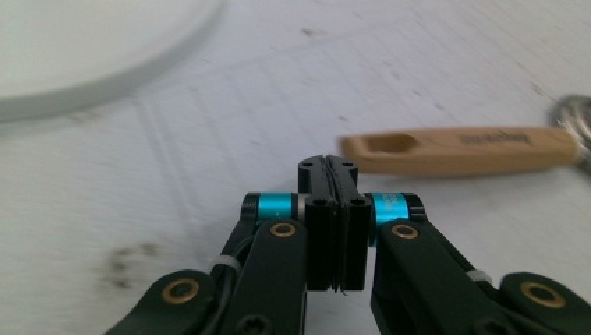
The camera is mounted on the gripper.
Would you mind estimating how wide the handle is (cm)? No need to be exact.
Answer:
2
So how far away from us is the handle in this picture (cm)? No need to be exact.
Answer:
13
